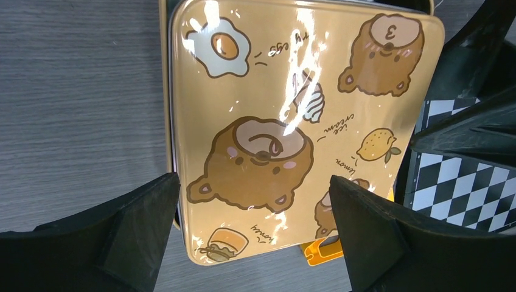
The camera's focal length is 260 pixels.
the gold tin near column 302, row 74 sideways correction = Right: 1.2 in
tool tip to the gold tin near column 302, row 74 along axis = 2.1 in
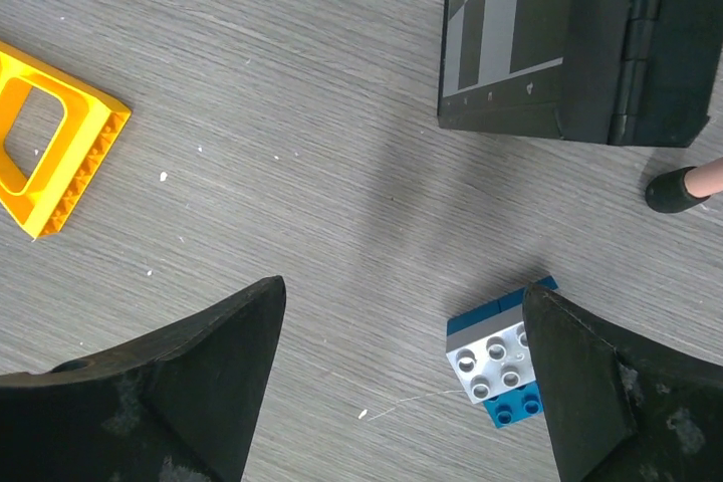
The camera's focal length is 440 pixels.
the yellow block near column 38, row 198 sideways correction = Left: 8.2 in
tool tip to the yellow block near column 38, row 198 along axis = 3.7 in
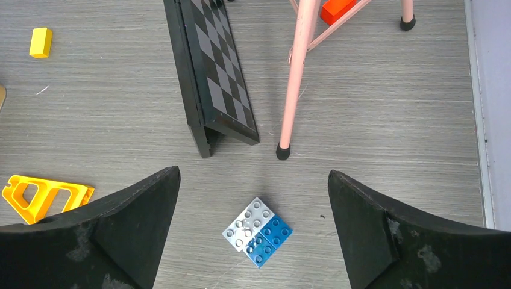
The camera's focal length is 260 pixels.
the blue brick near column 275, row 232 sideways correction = Right: 1.1 in
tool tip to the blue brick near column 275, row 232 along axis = 1.8 in
